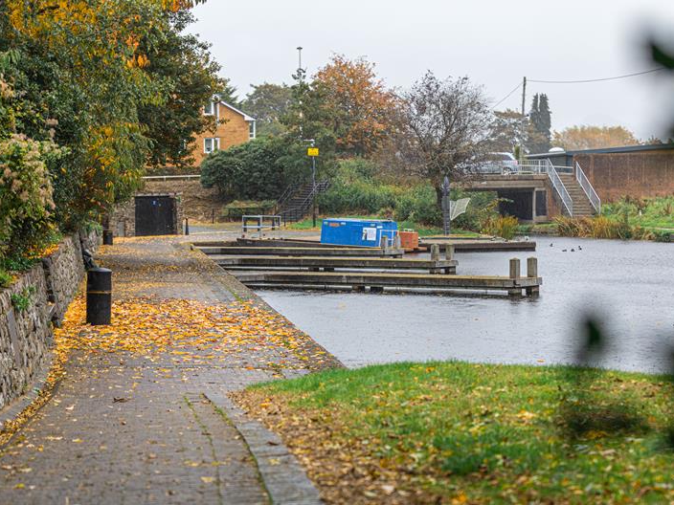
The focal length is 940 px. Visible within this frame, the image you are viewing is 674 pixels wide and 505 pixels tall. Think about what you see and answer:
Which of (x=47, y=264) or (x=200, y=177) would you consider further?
(x=200, y=177)

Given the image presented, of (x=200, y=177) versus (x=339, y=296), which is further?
(x=200, y=177)

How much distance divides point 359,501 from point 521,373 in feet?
13.8

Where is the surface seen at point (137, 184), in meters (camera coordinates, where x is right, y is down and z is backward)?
(-5.12, -1.75, -24.07)

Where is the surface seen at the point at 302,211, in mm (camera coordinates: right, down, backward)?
(-2292, -2667, -61722)

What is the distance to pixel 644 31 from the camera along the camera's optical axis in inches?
96.8

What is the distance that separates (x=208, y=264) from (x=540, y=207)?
39.3m

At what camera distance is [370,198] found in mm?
58007

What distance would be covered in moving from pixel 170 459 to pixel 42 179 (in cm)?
688

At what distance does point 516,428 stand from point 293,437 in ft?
5.87

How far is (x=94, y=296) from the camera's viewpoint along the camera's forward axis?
15332 millimetres

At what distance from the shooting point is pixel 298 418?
8121 mm

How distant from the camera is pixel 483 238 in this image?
45551mm

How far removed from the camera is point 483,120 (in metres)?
53.8

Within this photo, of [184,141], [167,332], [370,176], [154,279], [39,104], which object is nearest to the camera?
[167,332]

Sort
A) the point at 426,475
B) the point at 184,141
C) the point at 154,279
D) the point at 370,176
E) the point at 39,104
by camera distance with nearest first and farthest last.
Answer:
the point at 426,475
the point at 39,104
the point at 154,279
the point at 184,141
the point at 370,176

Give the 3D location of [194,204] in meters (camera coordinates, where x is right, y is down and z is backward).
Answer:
(-10.06, -3.42, -66.48)

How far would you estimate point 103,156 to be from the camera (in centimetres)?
2071

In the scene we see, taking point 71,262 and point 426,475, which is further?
point 71,262

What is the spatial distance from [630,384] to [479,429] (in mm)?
1530

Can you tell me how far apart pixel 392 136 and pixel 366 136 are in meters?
14.9

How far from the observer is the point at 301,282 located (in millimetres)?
28815

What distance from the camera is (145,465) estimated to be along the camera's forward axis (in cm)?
668
